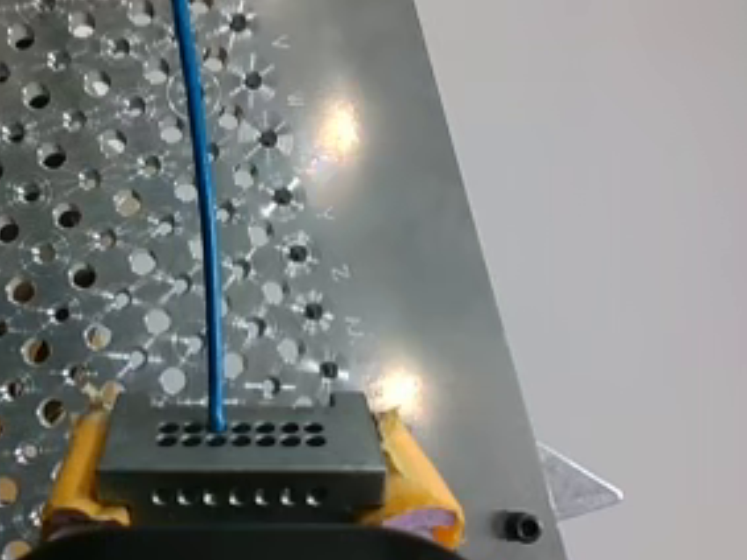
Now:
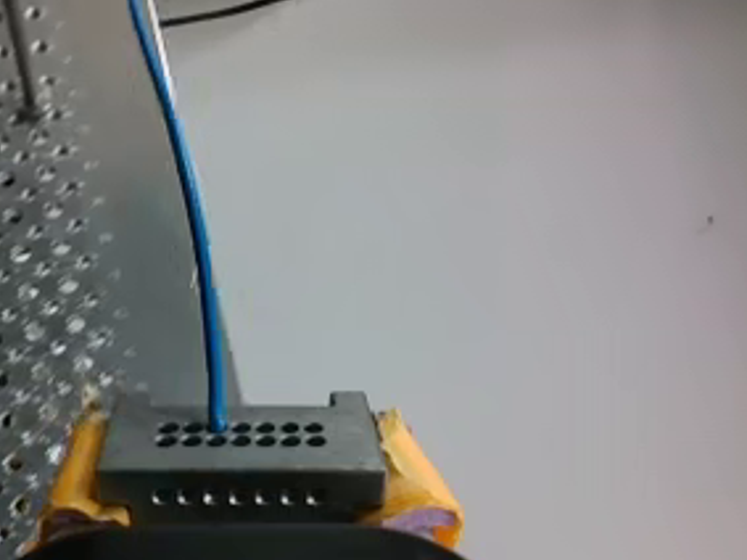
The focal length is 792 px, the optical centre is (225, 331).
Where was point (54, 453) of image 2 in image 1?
[182, 190]
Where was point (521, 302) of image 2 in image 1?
out of view
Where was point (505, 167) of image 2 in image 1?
out of view
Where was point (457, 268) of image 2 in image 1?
out of view
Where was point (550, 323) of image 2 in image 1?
out of view
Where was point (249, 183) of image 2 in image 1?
out of view
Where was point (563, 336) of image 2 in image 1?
out of view
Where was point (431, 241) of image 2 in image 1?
out of view
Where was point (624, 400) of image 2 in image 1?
out of view
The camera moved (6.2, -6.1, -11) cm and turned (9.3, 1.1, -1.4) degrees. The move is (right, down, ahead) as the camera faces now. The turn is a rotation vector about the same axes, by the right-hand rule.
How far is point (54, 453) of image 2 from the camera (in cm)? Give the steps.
Match in image 1: (182, 190)
Lens distortion: small
With the camera's turn undone = (182, 190) rotated by (-9.3, -1.1, 1.4) degrees = (169, 319)
Parallax in y = 319 - 453 = -134 px
Pixels from centre = 319 - 331 = -12 px
Depth = (focal length * move down - pixels from centre * move ahead) / parallax = (792 * (-6.1) - (-12) * (-11)) / (-134) = (-4831.2 - 132) / (-134) = -4963.2 / (-134) = 37.0 cm
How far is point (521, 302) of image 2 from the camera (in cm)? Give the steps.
Match in image 1: out of view, so can't triangulate
Depth by eye: about 43.4 cm
